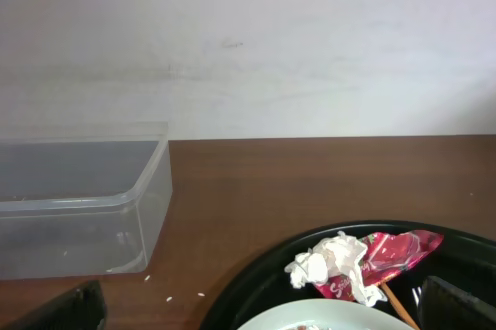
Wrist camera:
**Question:** Can you tell me whether the white tissue near [334, 258] is within 4.1 inches of the gripper's fingertips in a straight line? Answer yes or no.
**Answer:** no

**Question:** Hey, is the chopstick near [402, 313] at most 6.7 inches away from the gripper's fingertips if you measure in a straight line? Answer yes or no.
**Answer:** no

**Question:** Is the plate near [354, 320] left of the robot's gripper in this frame? Answer yes or no.
**Answer:** no

**Question:** Down or up: in the picture, where is the plate near [354, 320] compared with the white tissue near [334, 258]?
**Answer:** down

